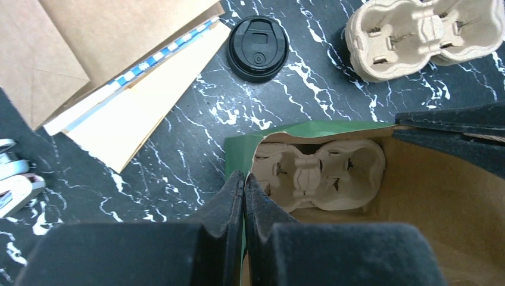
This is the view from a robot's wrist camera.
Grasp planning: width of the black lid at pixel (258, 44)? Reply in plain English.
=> The width across the black lid at pixel (258, 44) works out to 8.3 centimeters.
